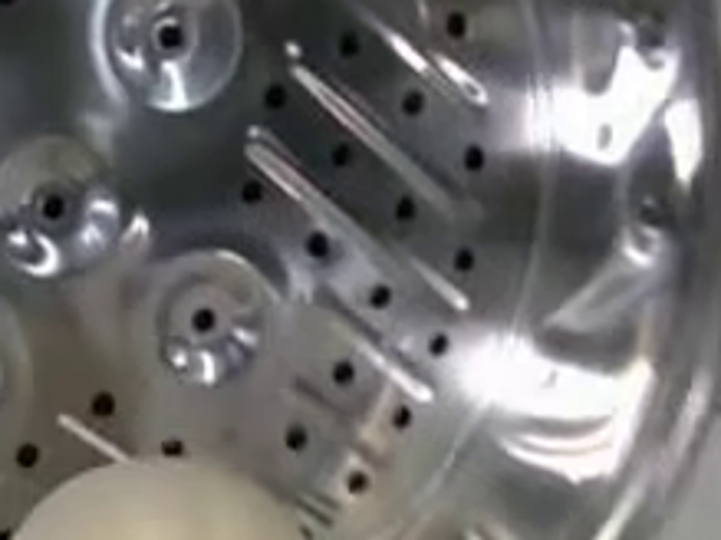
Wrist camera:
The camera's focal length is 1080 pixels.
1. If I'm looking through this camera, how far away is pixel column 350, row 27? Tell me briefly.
Approximately 30 centimeters.
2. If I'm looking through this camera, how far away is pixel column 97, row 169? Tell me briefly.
Approximately 27 centimeters.
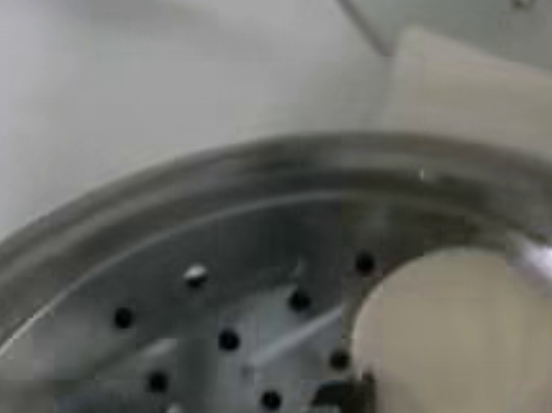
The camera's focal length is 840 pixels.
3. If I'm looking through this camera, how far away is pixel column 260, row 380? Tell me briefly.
Approximately 27 centimeters.
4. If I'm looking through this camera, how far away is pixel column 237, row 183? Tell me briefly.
Approximately 21 centimeters.
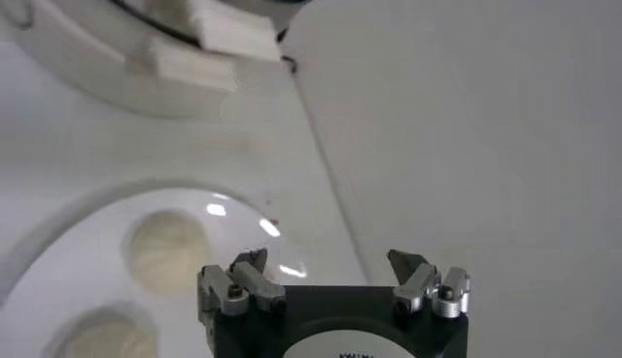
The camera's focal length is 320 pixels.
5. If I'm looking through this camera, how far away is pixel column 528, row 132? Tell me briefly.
Approximately 38 centimeters.
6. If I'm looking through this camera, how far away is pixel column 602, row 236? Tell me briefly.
Approximately 33 centimeters.
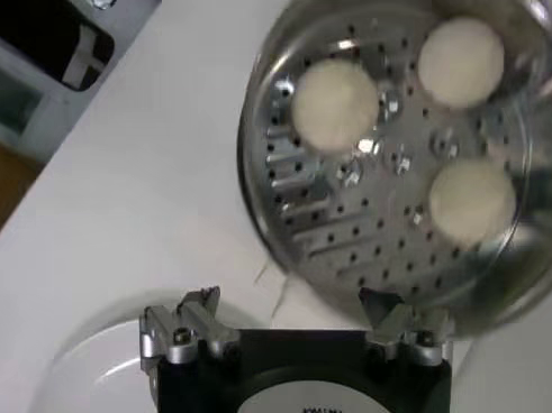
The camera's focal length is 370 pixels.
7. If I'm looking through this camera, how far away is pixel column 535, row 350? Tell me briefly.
Approximately 52 centimeters.
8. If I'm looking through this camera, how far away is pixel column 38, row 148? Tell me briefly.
Approximately 95 centimeters.
